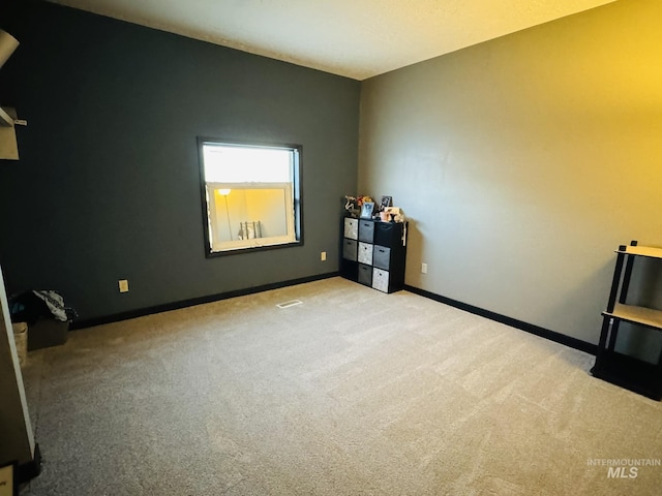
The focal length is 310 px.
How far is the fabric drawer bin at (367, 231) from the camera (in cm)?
398.0
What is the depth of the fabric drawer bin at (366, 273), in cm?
408.2
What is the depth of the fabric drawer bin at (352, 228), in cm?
419.9
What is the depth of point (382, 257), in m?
3.830
